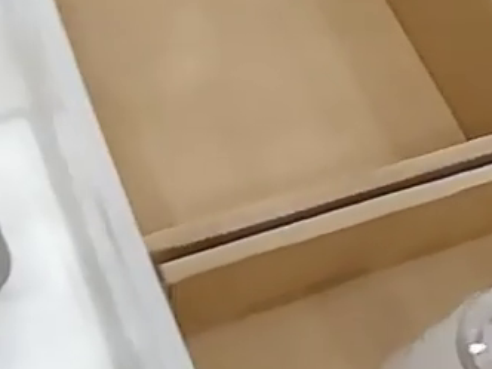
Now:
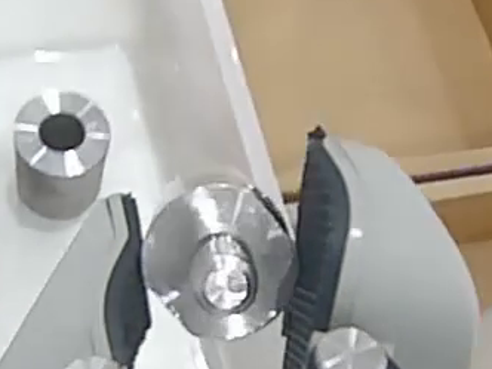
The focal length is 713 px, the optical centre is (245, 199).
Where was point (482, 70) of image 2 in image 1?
[408, 76]
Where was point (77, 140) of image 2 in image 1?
out of view
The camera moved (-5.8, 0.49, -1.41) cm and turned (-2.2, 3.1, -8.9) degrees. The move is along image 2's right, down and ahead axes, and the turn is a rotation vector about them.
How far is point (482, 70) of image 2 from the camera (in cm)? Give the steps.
Same point in image 1: (408, 76)
Lens distortion: small
With the camera's turn undone = (408, 76) rotated by (2.2, -3.1, 8.9) degrees = (388, 73)
Parallax in x = 388 - 482 = -94 px
Pixels from centre = 388 - 245 = 143 px
Depth = (focal length × move right - pixels from centre × move ahead) / parallax = (713 × (-5.8) - 143 × (-1.41)) / (-94) = (-4135.4 - (-201.63)) / (-94) = -3933.77 / (-94) = 41.8 cm
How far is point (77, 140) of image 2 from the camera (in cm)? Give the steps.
Same point in image 1: out of view, so can't triangulate
Depth by eye ≈ 28.2 cm
